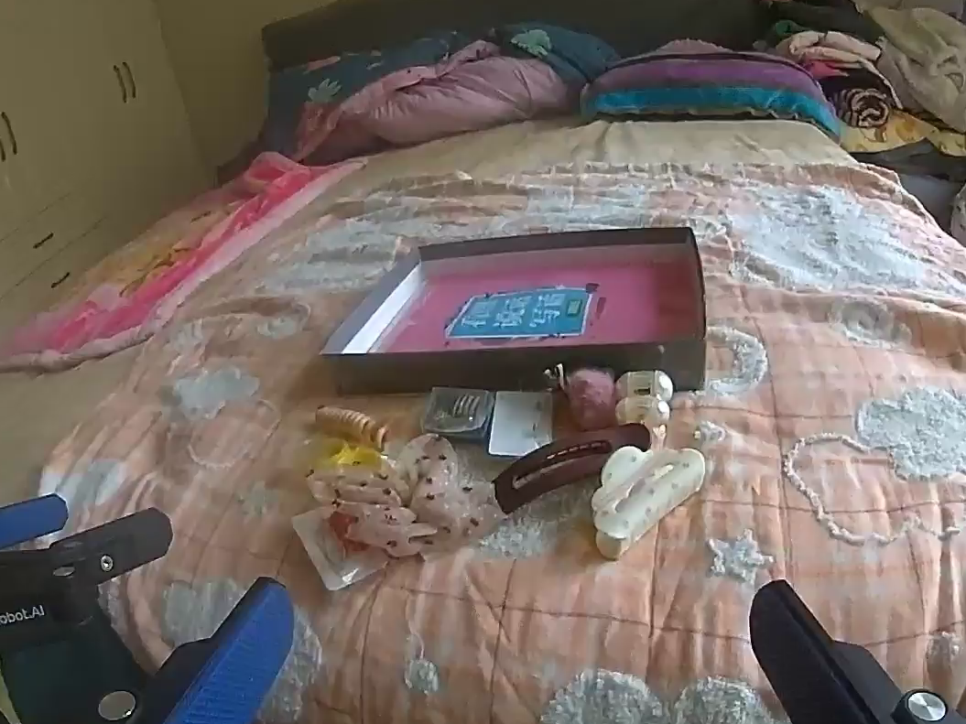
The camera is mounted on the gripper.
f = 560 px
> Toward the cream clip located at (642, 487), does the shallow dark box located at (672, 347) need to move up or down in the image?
down
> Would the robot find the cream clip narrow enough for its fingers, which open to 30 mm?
No.
